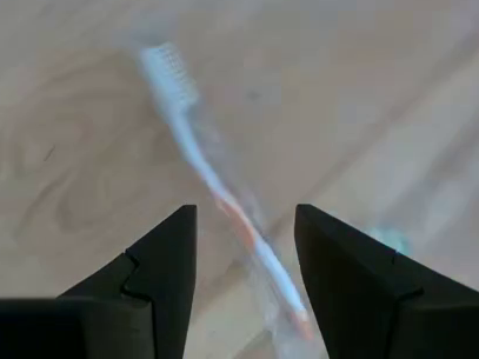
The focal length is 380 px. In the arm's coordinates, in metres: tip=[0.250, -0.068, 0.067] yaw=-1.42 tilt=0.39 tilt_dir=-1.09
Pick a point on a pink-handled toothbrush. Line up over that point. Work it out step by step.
Pink-handled toothbrush: at (195, 147)
Going straight down, the gripper lands at: (174, 159)
Gap right in the image ≈ 0.011 m
Gap up in the image ≈ 0.005 m
Image right, in the arm's axes = (cos(yaw), sin(yaw)) = (cos(-1.42), sin(-1.42)) = (0.150, -0.989)
Image up, in the arm's axes = (-sin(yaw), cos(yaw)) = (0.989, 0.150)
Move = gap right * image right + gap up * image up = 0.011 * (0.150, -0.989) + 0.005 * (0.989, 0.150) = (0.007, -0.010) m
Goal = tip + move = (0.250, -0.068) + (0.007, -0.010) = (0.257, -0.078) m
Length of the move = sqrt(0.007^2 + (-0.010)^2) = 0.012 m
Lined up already (within 0.02 m)? 0.012 < 0.02, so yes
